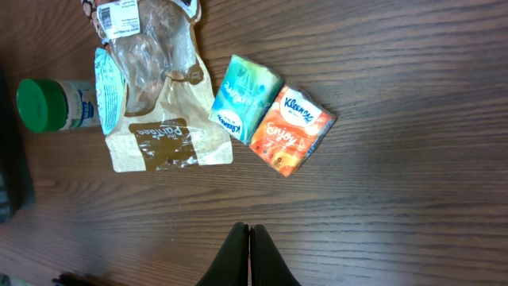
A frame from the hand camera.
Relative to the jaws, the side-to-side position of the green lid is 0.250 m left.
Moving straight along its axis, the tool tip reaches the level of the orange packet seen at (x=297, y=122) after 0.145 m.
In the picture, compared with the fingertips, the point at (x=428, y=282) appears lower.
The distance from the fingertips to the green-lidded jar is 0.330 m.
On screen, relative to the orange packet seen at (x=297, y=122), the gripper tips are lower.
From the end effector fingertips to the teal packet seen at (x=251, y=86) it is 0.174 m.
